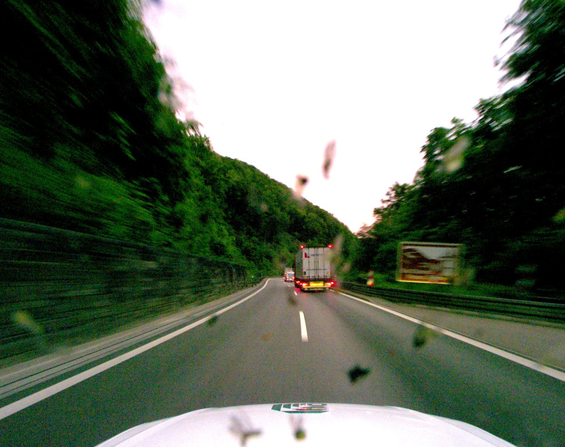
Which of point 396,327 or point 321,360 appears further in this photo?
point 396,327

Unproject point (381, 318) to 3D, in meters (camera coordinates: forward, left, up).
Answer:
(11.36, -3.47, -3.25)

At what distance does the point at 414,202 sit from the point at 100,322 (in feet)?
133

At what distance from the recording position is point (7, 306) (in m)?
5.90

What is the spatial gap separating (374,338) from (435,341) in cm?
134

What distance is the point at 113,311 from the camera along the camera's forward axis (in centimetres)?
898

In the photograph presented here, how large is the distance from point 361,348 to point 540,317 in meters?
8.65

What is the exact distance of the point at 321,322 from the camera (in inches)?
421

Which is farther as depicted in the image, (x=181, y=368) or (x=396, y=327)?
(x=396, y=327)

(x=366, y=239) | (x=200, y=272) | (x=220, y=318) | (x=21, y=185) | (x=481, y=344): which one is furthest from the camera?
(x=366, y=239)

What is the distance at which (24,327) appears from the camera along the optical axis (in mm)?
6139

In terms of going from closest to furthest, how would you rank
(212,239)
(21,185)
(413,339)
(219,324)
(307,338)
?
(413,339), (307,338), (21,185), (219,324), (212,239)

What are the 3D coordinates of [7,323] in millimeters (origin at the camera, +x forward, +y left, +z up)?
(5812, 4691, -1695)

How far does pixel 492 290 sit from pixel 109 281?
20.0 meters

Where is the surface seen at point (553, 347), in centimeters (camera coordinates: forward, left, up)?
(685, -589, -263)

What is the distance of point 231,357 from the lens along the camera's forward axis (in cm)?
620

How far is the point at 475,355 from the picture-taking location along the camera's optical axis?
5.81 meters

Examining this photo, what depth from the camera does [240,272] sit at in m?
33.1

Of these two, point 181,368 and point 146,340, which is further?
point 146,340

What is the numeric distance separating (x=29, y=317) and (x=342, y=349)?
5994 mm

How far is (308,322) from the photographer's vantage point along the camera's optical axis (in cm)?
1060

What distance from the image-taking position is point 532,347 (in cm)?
660

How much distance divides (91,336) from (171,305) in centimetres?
525
